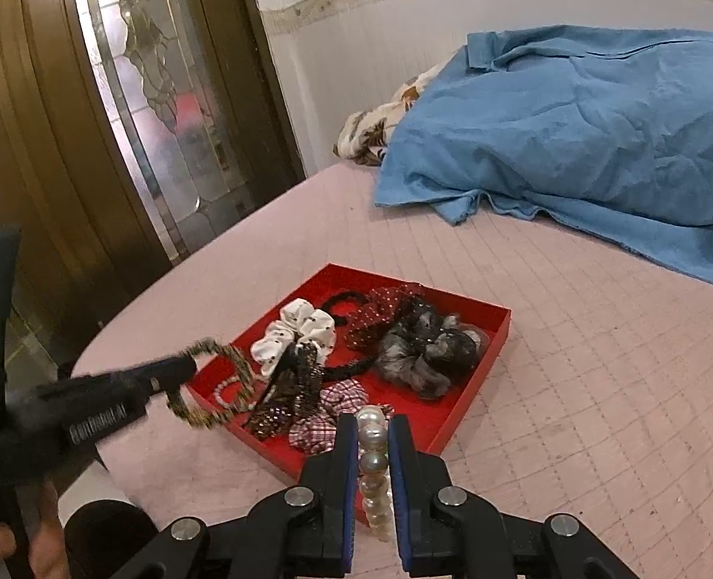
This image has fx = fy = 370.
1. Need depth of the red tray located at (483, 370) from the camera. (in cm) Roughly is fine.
30 cm.
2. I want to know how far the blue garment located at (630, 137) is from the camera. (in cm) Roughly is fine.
40 cm.
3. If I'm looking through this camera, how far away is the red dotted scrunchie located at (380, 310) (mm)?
336 mm.
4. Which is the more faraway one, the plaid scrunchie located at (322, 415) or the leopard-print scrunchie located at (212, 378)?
The leopard-print scrunchie.
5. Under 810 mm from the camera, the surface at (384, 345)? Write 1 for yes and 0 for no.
1
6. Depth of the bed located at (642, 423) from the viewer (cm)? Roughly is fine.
23 cm.
